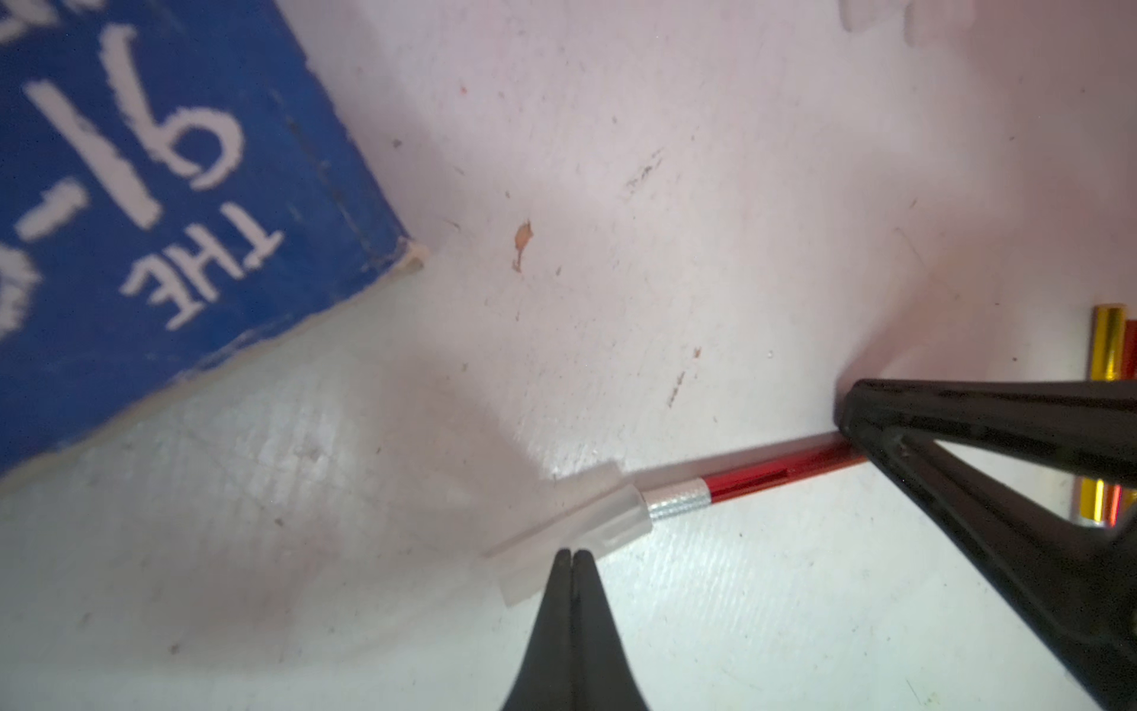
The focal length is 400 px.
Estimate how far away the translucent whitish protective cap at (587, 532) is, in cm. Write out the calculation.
True size ≈ 4.4 cm
Opposite edges: (498, 580), (644, 502)
Size in pixels = √((644 - 498)² + (580 - 502)²) = 166 px
Depth = focal length · true size / size in pixels = 400 · 4.4 / 166 = 10.6 cm
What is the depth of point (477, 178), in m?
0.086
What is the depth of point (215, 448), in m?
0.079
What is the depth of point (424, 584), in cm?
9.7
